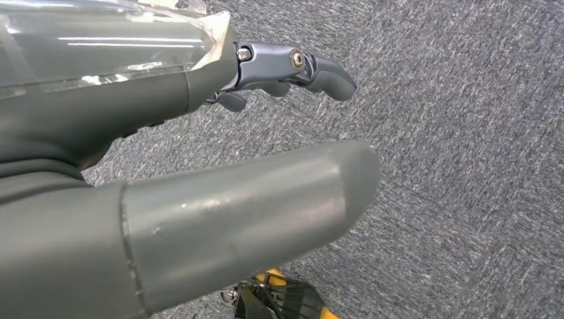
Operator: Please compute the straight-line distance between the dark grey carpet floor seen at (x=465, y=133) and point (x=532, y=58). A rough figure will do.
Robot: 143 millimetres
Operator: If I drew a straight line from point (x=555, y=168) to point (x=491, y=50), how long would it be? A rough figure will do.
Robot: 186 millimetres
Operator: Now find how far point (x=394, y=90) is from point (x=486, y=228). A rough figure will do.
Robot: 233 millimetres
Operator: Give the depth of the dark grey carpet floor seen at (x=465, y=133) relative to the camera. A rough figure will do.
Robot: 410 millimetres
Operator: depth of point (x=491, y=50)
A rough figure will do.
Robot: 417 millimetres
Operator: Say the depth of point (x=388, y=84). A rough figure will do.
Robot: 434 millimetres
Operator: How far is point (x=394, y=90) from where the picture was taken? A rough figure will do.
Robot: 432 millimetres
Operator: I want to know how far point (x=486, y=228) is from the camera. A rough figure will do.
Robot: 393 millimetres
